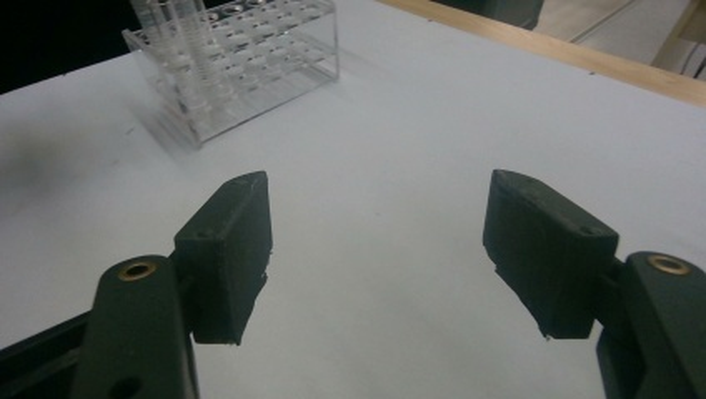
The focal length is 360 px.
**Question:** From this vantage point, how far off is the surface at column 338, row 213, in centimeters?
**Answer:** 25 centimeters from the camera.

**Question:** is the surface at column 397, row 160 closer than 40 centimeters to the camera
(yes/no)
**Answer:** Yes.

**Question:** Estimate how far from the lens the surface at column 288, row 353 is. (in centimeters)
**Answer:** Estimated at 18 centimeters.

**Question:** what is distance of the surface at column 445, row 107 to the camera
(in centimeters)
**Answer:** Looks like 33 centimeters.

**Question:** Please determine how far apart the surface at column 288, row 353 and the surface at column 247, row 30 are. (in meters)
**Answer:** About 0.24 meters.

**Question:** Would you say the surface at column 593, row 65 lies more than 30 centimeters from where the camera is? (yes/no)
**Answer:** Yes.

